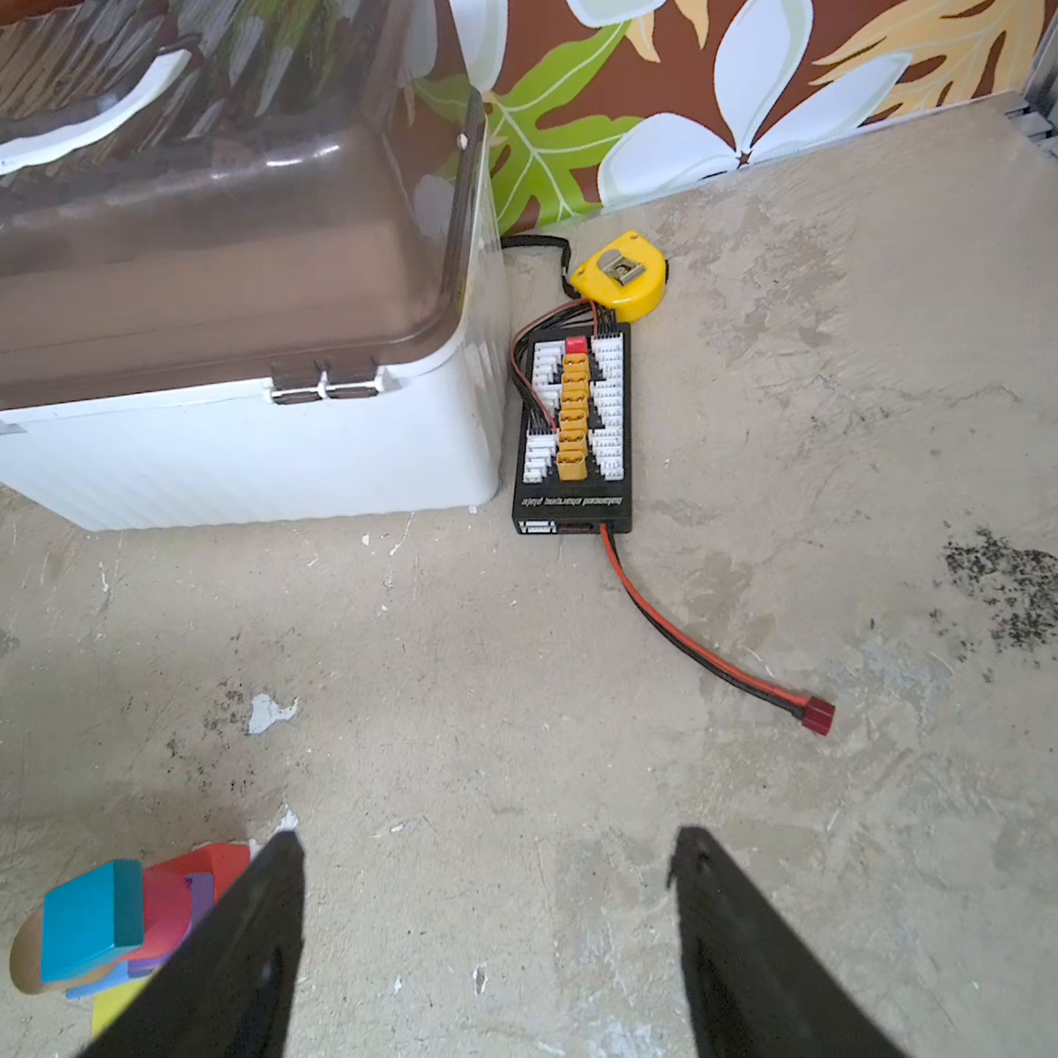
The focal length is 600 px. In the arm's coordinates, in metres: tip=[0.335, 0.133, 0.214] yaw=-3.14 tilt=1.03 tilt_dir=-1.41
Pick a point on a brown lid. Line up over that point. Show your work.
Brown lid: at (249, 236)
Going straight down, the gripper lands at: (594, 894)
Offset right in the image ≈ -0.087 m
Offset up in the image ≈ 0.188 m
Image right, in the arm's axes = (cos(yaw), sin(yaw)) = (cos(-3.14), sin(-3.14)) = (-1.000, -0.002)
Image up, in the arm's axes = (-sin(yaw), cos(yaw)) = (0.002, -1.000)
Move = offset right * image right + offset up * image up = -0.087 * (-1.000, -0.002) + 0.188 * (0.002, -1.000) = (0.087, -0.188) m
Target = tip + move = (0.335, 0.133) + (0.087, -0.188) = (0.422, -0.055) m
Distance to move = sqrt(0.087^2 + (-0.188)^2) = 0.207 m
Lined up before moving (within 0.02 m)? 0.207 >= 0.02, so no
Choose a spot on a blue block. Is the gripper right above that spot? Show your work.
Blue block: at (95, 927)
Going straight down, the gripper lands at: (594, 894)
Offset right in the image ≈ -0.176 m
Offset up in the image ≈ -0.011 m
Image right, in the arm's axes = (cos(yaw), sin(yaw)) = (cos(-3.14), sin(-3.14)) = (-1.000, -0.002)
Image up, in the arm's axes = (-sin(yaw), cos(yaw)) = (0.002, -1.000)
Move = offset right * image right + offset up * image up = -0.176 * (-1.000, -0.002) + (-0.011) * (0.002, -1.000) = (0.176, 0.011) m
Target = tip + move = (0.335, 0.133) + (0.176, 0.011) = (0.511, 0.144) m
Distance to move = sqrt(0.176^2 + 0.011^2) = 0.176 m
Lined up (within 0.02 m)? 0.176 >= 0.02, so no
